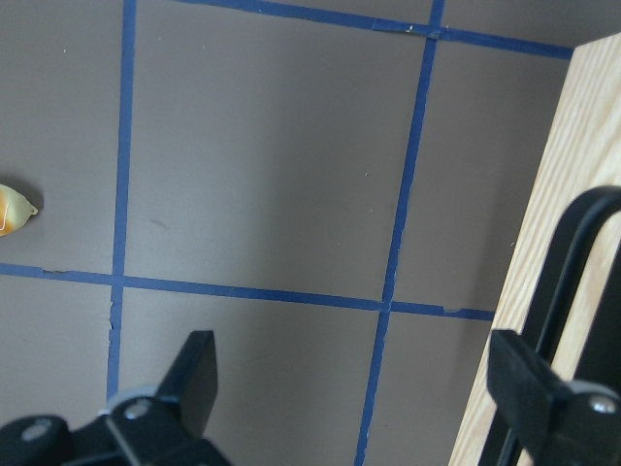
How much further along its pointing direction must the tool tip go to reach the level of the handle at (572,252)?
The forward offset of the handle at (572,252) from the gripper's fingertips along the approach axis is 0.012 metres.
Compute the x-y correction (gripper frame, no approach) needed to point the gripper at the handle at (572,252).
Aligning the claw with the handle at (572,252) in the end effector's frame takes 0.080 metres right and 0.029 metres up.
